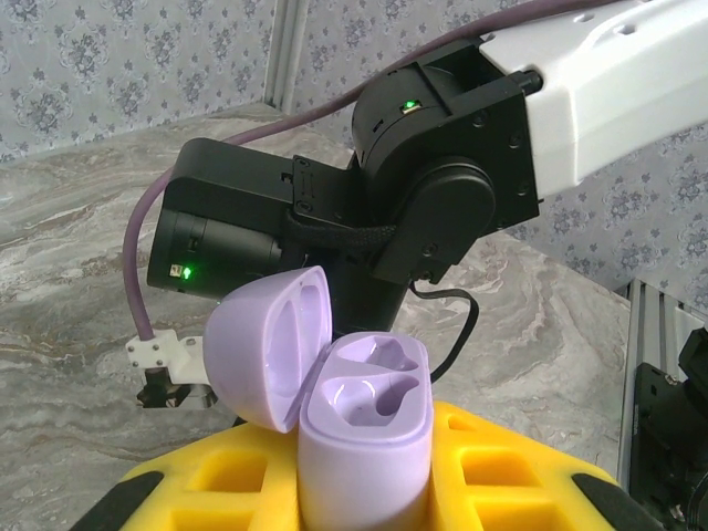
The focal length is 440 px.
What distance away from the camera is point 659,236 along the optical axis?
2.123 ft

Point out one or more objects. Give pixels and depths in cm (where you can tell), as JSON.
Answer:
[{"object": "lid", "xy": [266, 343], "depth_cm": 6.0}, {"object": "lilac charging case", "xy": [371, 426]}]

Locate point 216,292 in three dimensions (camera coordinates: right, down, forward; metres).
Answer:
(-0.064, 0.012, 0.193)

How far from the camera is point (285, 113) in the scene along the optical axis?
88.6 centimetres

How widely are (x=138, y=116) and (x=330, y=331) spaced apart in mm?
675

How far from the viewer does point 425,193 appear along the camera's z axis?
15.4 cm

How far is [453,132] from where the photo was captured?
153mm

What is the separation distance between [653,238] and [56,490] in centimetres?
76.6

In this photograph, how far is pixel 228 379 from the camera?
6.1cm

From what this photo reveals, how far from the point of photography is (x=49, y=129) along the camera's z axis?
543mm

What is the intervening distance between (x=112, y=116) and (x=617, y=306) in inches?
30.11

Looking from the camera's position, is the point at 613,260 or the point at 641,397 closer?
the point at 641,397

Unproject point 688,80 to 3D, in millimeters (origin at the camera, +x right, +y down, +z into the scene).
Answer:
(124, -70, 162)

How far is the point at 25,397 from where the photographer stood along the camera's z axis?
30.7 centimetres

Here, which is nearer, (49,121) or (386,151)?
(386,151)

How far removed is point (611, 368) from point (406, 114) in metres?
0.475

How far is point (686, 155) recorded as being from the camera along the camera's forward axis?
0.589 meters
